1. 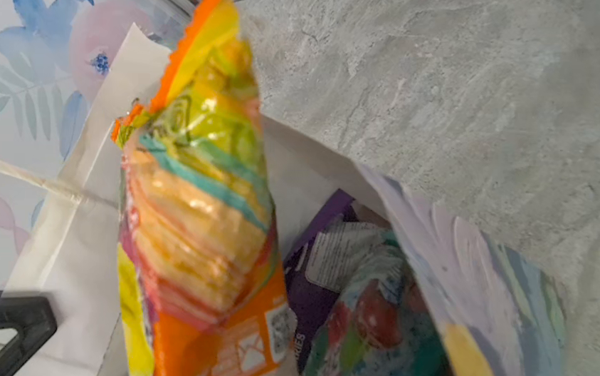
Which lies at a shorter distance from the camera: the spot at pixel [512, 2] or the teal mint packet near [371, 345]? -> The teal mint packet near [371, 345]
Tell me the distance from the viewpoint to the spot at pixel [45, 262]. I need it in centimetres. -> 18.0 cm
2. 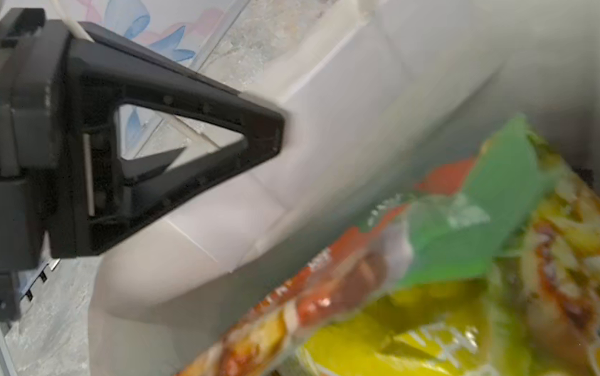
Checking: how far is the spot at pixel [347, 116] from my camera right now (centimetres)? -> 19.0 cm
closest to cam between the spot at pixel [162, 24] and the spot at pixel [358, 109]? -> The spot at pixel [358, 109]
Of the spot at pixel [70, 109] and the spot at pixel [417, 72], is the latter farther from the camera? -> Yes
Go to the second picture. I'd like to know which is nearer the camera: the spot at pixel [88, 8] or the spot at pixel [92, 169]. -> The spot at pixel [92, 169]
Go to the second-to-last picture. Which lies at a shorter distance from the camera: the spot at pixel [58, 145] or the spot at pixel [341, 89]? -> The spot at pixel [341, 89]
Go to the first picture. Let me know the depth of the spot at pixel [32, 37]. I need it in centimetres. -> 50.9 cm
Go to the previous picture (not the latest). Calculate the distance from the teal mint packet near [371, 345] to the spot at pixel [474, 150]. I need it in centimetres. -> 21.3 cm
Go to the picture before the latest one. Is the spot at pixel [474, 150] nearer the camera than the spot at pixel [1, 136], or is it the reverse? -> The spot at pixel [474, 150]
